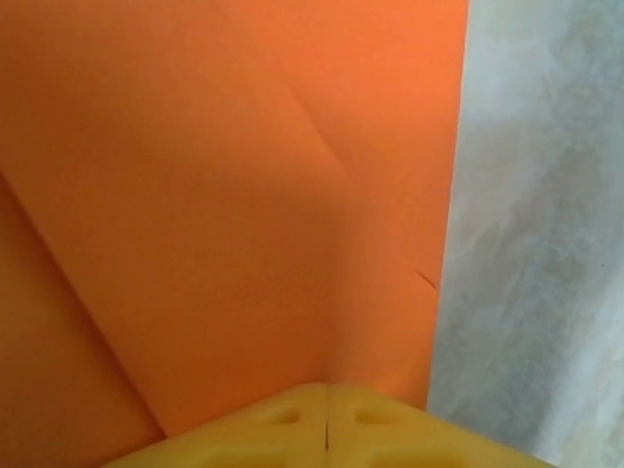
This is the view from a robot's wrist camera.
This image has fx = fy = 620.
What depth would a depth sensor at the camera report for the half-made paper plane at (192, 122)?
7 cm or so.
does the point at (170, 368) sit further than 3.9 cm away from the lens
Yes.
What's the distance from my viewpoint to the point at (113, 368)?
7 cm.
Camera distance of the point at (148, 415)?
The camera is 8 cm from the point at (148, 415).
